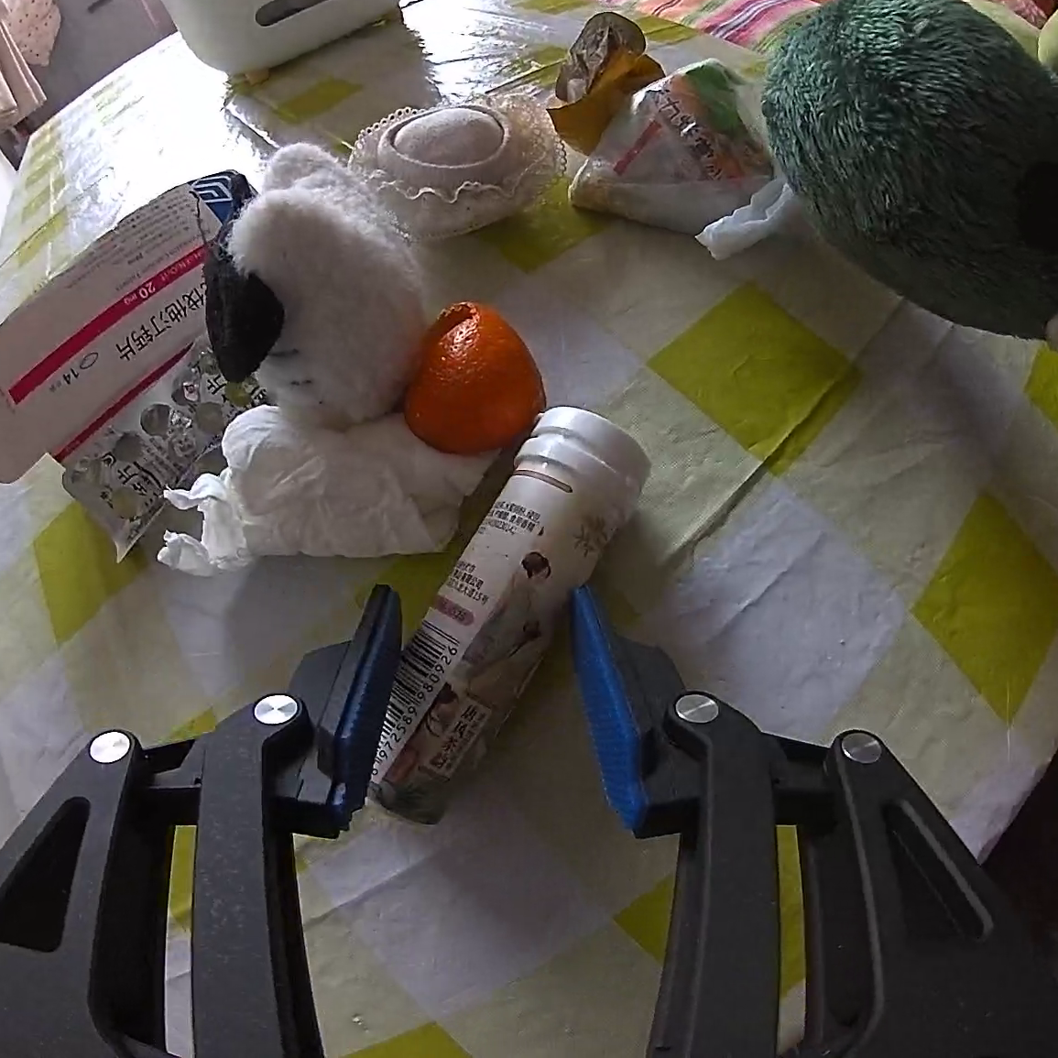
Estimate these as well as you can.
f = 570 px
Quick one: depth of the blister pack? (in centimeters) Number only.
17.6

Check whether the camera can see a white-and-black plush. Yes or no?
Yes

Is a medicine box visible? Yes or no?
Yes

